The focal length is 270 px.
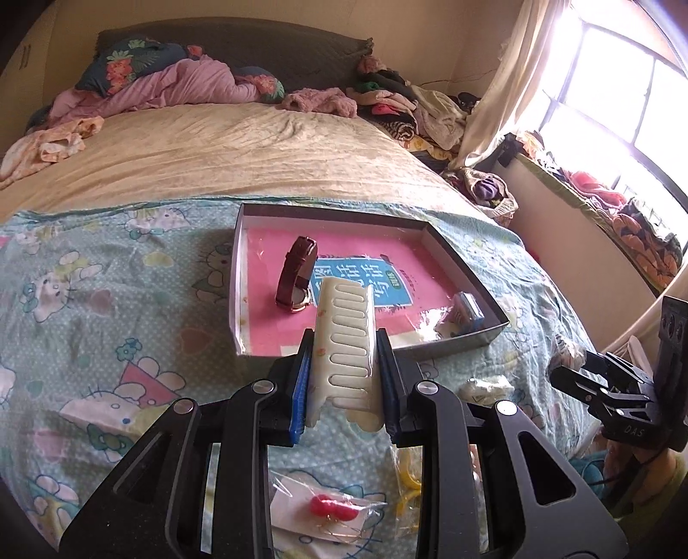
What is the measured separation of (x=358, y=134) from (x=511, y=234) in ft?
2.473

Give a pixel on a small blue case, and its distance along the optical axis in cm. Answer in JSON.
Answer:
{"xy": [468, 310], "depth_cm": 28.0}

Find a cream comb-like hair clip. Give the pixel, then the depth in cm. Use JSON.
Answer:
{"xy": [344, 340], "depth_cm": 10.3}

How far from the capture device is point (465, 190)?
1.452 metres

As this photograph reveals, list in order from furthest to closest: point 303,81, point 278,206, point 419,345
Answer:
point 303,81
point 278,206
point 419,345

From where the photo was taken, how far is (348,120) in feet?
3.897

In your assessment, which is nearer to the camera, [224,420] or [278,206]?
[224,420]

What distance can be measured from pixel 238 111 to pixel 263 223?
915 mm

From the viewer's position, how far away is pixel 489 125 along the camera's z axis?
4.541 ft

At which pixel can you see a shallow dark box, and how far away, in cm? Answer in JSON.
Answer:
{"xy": [456, 258], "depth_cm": 36.7}

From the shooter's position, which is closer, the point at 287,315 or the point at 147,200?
the point at 287,315

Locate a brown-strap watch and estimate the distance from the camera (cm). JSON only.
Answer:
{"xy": [296, 280], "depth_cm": 23.5}

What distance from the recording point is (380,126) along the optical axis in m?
1.451

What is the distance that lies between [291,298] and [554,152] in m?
2.383

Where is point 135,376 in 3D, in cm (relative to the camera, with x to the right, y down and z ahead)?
(-16.8, 8.3, 15.3)

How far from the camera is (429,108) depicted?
148.7 cm

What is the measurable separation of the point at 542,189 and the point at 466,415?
1955 millimetres

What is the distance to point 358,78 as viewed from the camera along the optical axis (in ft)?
5.082

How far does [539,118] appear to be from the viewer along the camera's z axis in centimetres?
149.5

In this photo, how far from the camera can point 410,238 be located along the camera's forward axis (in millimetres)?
429

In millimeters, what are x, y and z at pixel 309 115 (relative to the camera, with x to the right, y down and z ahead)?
(-161, -765, 1104)
